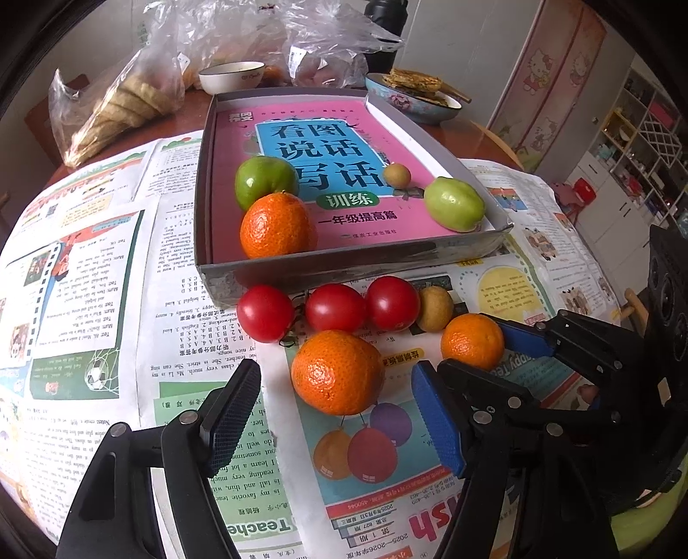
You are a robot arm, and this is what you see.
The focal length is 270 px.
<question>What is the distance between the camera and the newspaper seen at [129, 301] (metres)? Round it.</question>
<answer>Approx. 0.13 metres.</answer>
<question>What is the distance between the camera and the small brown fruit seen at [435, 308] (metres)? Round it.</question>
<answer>Approx. 0.14 metres.</answer>
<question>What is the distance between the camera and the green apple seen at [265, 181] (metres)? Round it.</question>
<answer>Approx. 0.14 metres.</answer>
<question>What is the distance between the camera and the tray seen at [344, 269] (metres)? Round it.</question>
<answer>Approx. 0.15 metres.</answer>
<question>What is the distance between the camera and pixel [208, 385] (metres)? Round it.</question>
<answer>Approx. 0.12 metres.</answer>
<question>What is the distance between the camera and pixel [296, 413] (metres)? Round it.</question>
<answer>Approx. 0.12 metres.</answer>
